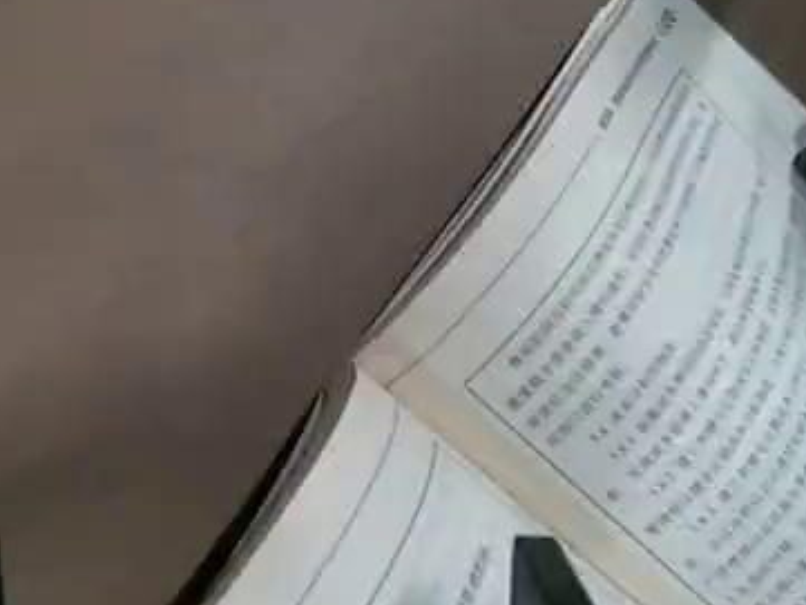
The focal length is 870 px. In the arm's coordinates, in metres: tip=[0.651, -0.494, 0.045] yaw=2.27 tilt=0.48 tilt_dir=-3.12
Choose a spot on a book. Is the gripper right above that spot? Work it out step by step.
Book: at (702, 376)
Spot straight below the gripper: (252, 544)
Gap right in the image: about 0.118 m
Gap up in the image: about 0.036 m
Image right, in the arm's axes = (cos(yaw), sin(yaw)) = (cos(2.27), sin(2.27)) = (-0.644, 0.765)
Image up, in the arm's axes = (-sin(yaw), cos(yaw)) = (-0.765, -0.644)
Move = gap right * image right + gap up * image up = 0.118 * (-0.644, 0.765) + 0.036 * (-0.765, -0.644) = (-0.104, 0.067) m
Target = tip + move = (0.651, -0.494) + (-0.104, 0.067) = (0.547, -0.427) m
Length of the move = sqrt((-0.104)^2 + 0.067^2) = 0.124 m
Lined up (within 0.02 m)? 0.124 >= 0.02, so no
